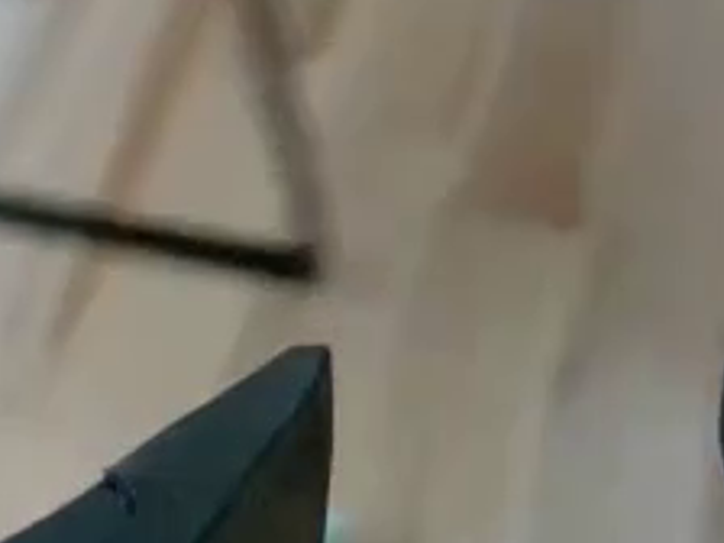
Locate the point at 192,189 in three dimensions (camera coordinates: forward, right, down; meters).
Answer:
(0.322, -0.051, -0.025)

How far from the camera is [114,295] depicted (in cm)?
30.7

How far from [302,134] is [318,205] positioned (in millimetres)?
25

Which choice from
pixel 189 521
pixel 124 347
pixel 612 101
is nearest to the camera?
pixel 189 521

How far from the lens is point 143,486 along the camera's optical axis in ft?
0.24

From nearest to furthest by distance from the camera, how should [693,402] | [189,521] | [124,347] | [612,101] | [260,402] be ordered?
[189,521] → [260,402] → [693,402] → [124,347] → [612,101]

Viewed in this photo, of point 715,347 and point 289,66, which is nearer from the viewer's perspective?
point 715,347

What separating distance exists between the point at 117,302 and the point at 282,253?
0.05m

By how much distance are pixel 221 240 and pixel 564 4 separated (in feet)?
0.45

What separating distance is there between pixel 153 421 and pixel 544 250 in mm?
119

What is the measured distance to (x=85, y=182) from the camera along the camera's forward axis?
325 mm

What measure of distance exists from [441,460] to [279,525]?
0.656ft

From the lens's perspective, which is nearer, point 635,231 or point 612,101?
point 635,231

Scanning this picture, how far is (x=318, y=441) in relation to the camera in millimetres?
95

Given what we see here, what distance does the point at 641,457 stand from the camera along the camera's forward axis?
274 millimetres

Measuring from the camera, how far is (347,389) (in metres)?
0.29

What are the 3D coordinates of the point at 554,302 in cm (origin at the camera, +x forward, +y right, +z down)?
(29.6, 5.5, 0.9)

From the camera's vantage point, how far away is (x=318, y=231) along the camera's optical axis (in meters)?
0.31

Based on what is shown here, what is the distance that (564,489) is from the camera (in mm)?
272

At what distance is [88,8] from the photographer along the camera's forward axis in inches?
14.03

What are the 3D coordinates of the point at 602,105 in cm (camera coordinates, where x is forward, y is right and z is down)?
(32.3, 7.6, -5.3)

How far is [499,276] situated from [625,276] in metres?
0.04
